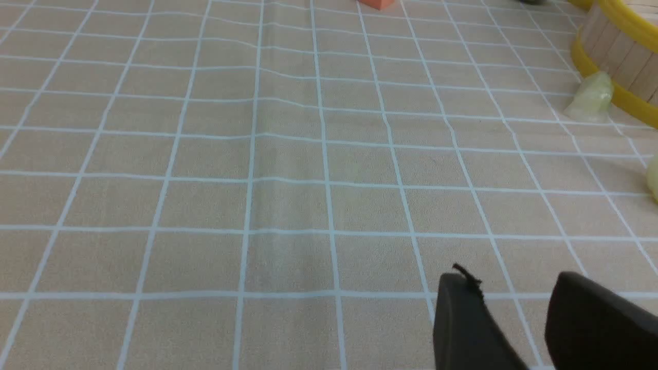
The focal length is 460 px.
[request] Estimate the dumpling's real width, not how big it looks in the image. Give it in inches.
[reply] That'd be about 1.1 inches.
